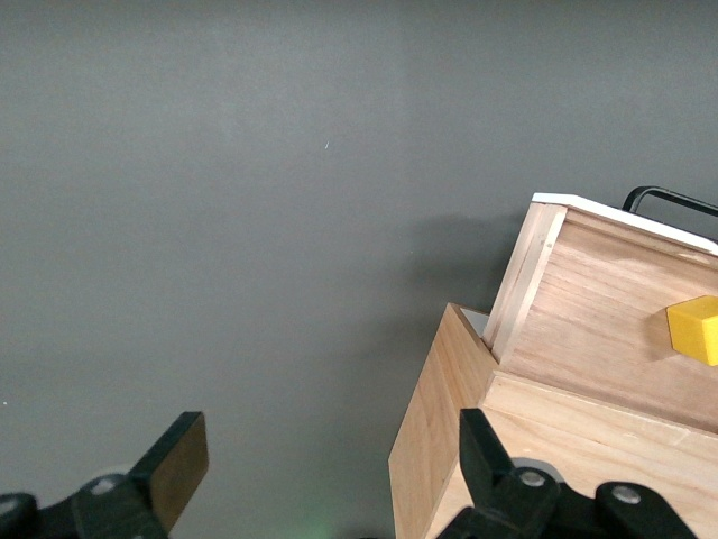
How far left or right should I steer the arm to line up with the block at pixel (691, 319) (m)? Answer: right: 0.328 meters
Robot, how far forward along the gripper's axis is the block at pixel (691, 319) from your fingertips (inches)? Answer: 10.0 inches
